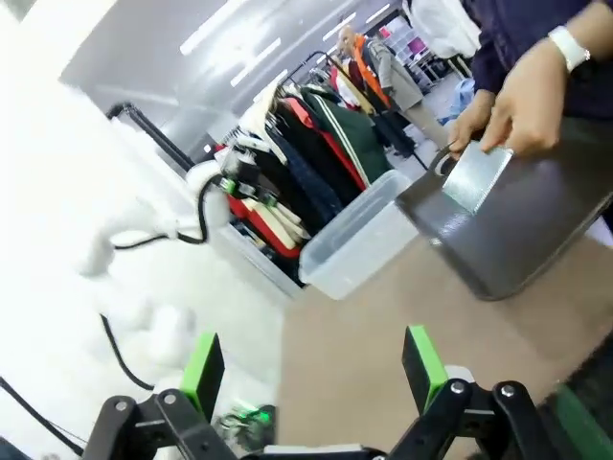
**Question:** The point at (506, 345) and the point at (328, 361): how much farther off is the second one? I need it in mm. No need to be exact. Just the number.
**Answer:** 285

**Question:** How far does the camera sit from the point at (272, 124)? I need it in mm. No need to be exact. Just the number.
**Answer:** 1863

**Question:** how far away is the point at (376, 210) from the camera in this shot
I need it in mm. No need to be exact. Just the number.
**Answer:** 853

**Question:** how far away is the point at (412, 135) from the camera in this shot
I need it in mm. No need to be exact. Just the number.
**Answer:** 4110

**Question:** What distance is the point at (483, 107) from the camera at? I need it in mm. No need to be exact. Just the number.
**Answer:** 510

**Question:** depth of the point at (301, 198)
I need it in mm. No need to be exact. Just the number.
**Answer:** 2005

**Question:** dist the point at (301, 198) to the point at (506, 345)? I need it in mm. No need to be exact. Just the number.
**Answer:** 1715

**Question:** Measure the point at (483, 107) to the point at (376, 210), straight line. I need it in mm. No need to be exact. Just the number.
**Answer:** 397

